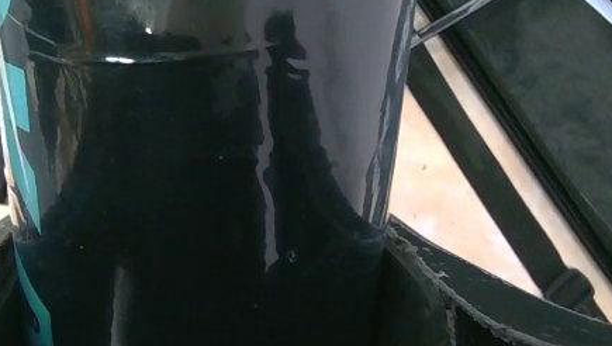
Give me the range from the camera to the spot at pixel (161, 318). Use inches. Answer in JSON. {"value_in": 3.4}
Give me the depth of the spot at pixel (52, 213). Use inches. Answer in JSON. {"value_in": 3.2}
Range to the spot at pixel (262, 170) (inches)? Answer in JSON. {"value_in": 3.1}
